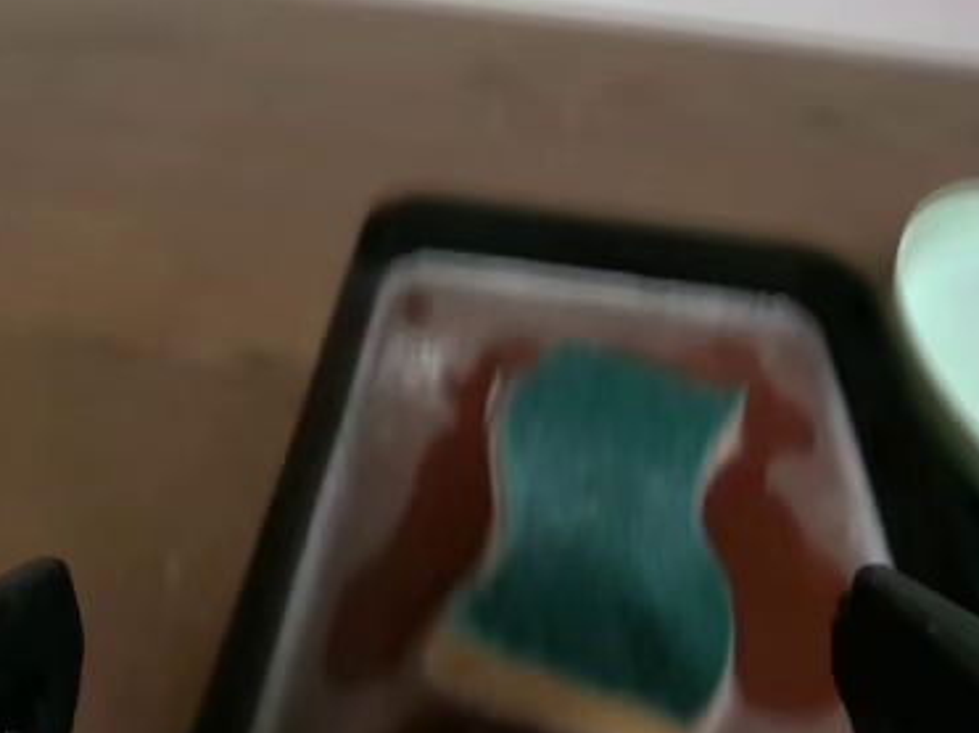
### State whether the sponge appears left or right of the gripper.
Should be right.

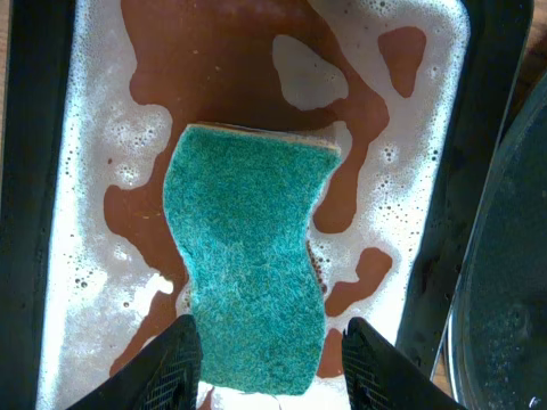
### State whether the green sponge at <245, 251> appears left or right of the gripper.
Should be left.

